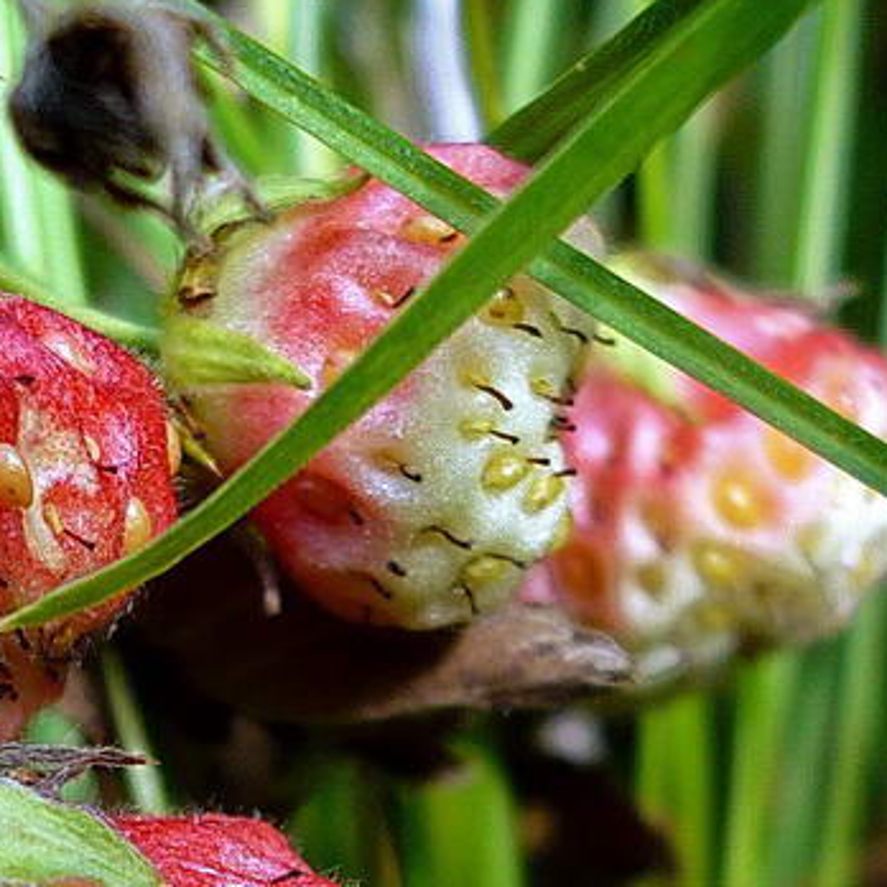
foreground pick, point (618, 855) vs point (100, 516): point (100, 516)
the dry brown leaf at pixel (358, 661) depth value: 0.078 metres
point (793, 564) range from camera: 0.084 metres
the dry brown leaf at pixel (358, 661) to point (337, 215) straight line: 0.012 metres
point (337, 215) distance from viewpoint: 0.070 metres
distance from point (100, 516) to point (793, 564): 0.026 metres
